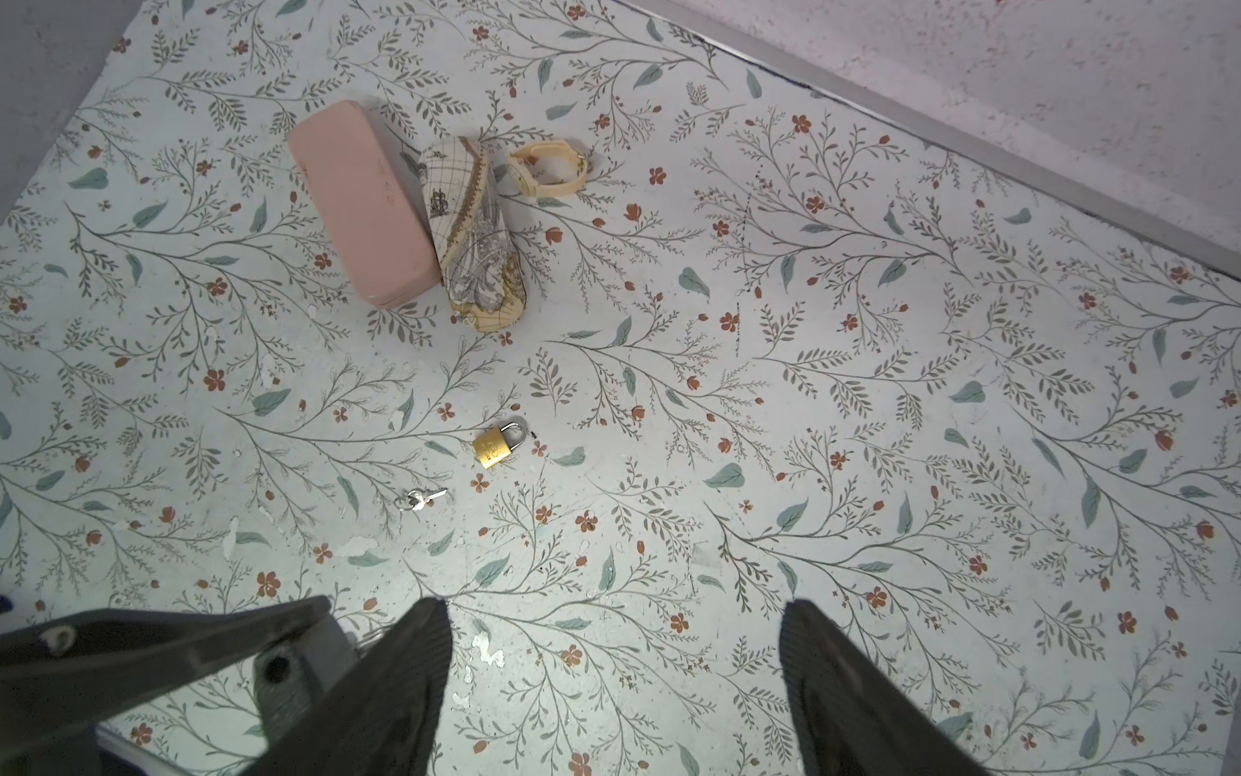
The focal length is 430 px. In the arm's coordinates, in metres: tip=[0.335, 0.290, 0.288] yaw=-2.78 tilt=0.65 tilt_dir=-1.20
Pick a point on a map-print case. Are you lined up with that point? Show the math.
Map-print case: at (471, 248)
Where the gripper would land if it went straight down: (614, 507)
Offset right in the image ≈ -0.114 m
Offset up in the image ≈ 0.192 m
Image right, in the arm's axes = (cos(yaw), sin(yaw)) = (cos(-2.78), sin(-2.78)) = (-0.935, -0.354)
Image up, in the arm's axes = (-sin(yaw), cos(yaw)) = (0.354, -0.935)
Move = offset right * image right + offset up * image up = -0.114 * (-0.935, -0.354) + 0.192 * (0.354, -0.935) = (0.175, -0.139) m
Goal = tip + move = (0.335, 0.290) + (0.175, -0.139) = (0.510, 0.151) m
Distance to move = sqrt(0.175^2 + (-0.139)^2) = 0.223 m
Lined up (within 0.02 m)? 0.223 >= 0.02, so no
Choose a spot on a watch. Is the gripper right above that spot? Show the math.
Watch: at (546, 167)
Where the gripper would land if it went straight down: (614, 507)
Offset right in the image ≈ -0.061 m
Offset up in the image ≈ 0.279 m
Image right, in the arm's axes = (cos(yaw), sin(yaw)) = (cos(-2.78), sin(-2.78)) = (-0.935, -0.354)
Image up, in the arm's axes = (-sin(yaw), cos(yaw)) = (0.354, -0.935)
Move = offset right * image right + offset up * image up = -0.061 * (-0.935, -0.354) + 0.279 * (0.354, -0.935) = (0.156, -0.239) m
Goal = tip + move = (0.335, 0.290) + (0.156, -0.239) = (0.491, 0.051) m
Distance to move = sqrt(0.156^2 + (-0.239)^2) = 0.285 m
Lined up (within 0.02 m)? 0.285 >= 0.02, so no
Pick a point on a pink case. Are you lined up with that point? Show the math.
Pink case: at (360, 201)
Where the gripper would land if it went straight down: (614, 507)
Offset right in the image ≈ -0.208 m
Offset up in the image ≈ 0.231 m
Image right, in the arm's axes = (cos(yaw), sin(yaw)) = (cos(-2.78), sin(-2.78)) = (-0.935, -0.354)
Image up, in the arm's axes = (-sin(yaw), cos(yaw)) = (0.354, -0.935)
Move = offset right * image right + offset up * image up = -0.208 * (-0.935, -0.354) + 0.231 * (0.354, -0.935) = (0.276, -0.142) m
Goal = tip + move = (0.335, 0.290) + (0.276, -0.142) = (0.611, 0.148) m
Distance to move = sqrt(0.276^2 + (-0.142)^2) = 0.310 m
Lined up (within 0.02 m)? 0.310 >= 0.02, so no
